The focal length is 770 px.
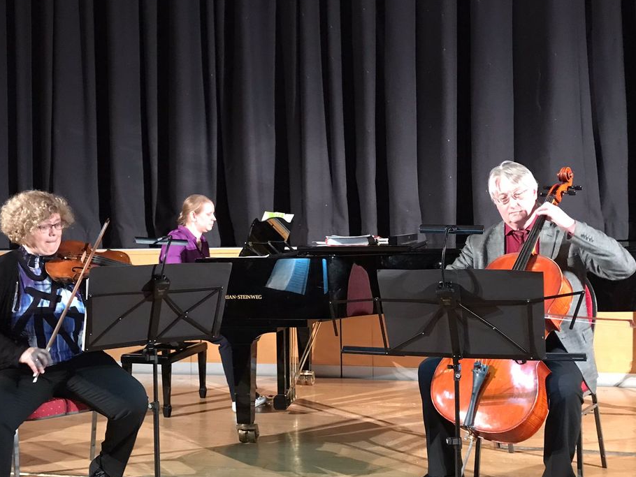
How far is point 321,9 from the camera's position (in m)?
5.16

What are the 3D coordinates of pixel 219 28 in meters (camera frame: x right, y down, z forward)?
(-0.67, -1.43, 5.27)

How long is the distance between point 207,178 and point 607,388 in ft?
9.44

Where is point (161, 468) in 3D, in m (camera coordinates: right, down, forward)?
(-0.64, 0.94, 3.13)

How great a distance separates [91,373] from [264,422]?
135 centimetres

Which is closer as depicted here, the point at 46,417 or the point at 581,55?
the point at 46,417

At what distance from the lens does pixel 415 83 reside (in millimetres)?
4938

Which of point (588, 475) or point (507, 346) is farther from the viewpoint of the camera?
point (588, 475)

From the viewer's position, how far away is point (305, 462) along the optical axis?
3171 millimetres

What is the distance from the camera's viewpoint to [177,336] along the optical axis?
2447mm

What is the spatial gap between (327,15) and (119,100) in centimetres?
156

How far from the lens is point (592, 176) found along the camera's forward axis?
461 centimetres

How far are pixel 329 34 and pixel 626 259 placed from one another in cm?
300

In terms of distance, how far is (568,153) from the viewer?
461cm

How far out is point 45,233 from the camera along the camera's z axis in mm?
2661

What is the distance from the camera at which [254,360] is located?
11.0ft

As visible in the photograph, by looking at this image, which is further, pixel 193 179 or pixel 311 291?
pixel 193 179

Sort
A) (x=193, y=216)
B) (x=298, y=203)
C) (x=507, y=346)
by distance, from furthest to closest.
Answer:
(x=298, y=203) → (x=193, y=216) → (x=507, y=346)

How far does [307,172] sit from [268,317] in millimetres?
1941

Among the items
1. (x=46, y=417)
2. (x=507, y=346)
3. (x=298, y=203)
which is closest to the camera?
(x=507, y=346)

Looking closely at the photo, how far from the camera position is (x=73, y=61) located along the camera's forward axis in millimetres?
5484

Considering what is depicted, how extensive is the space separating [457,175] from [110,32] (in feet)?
8.50

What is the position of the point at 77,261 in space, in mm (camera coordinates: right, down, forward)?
(-847, 82, 2723)
